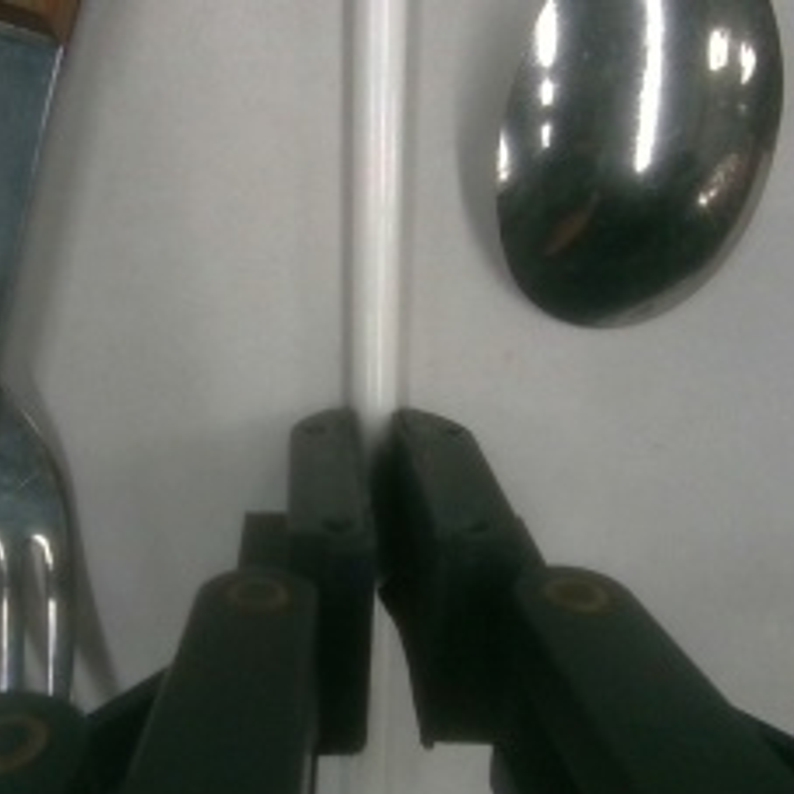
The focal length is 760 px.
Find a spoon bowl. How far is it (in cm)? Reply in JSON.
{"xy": [631, 148], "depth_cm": 9.8}
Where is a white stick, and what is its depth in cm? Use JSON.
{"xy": [372, 211], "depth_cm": 10.5}
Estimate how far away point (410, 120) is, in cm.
10.3
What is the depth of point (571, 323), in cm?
10.9
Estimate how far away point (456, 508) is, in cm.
7.4
